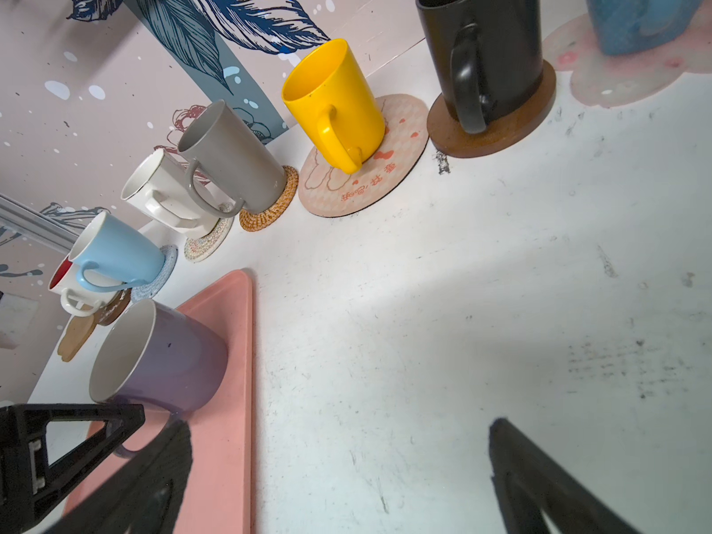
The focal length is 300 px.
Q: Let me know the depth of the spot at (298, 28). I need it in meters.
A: 0.431 meters
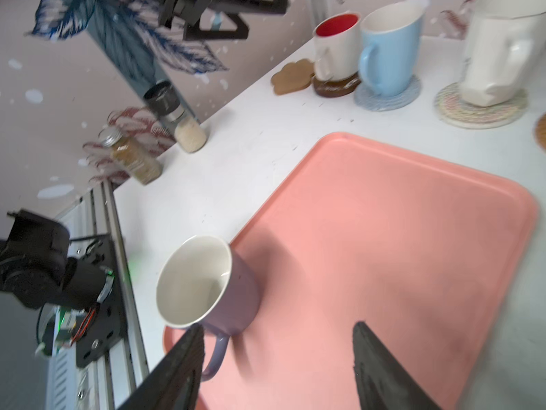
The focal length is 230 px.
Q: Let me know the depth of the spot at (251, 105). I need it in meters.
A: 0.544 meters
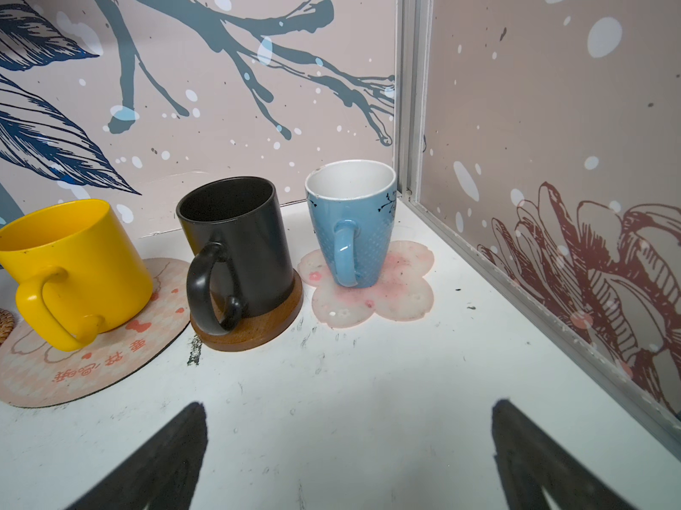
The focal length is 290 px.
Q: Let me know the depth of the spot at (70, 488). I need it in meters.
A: 0.187 meters
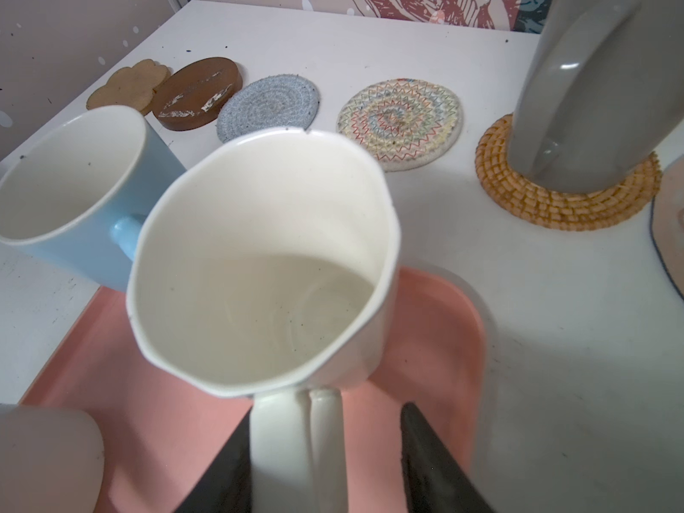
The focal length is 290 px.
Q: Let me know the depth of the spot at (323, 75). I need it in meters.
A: 0.309 meters
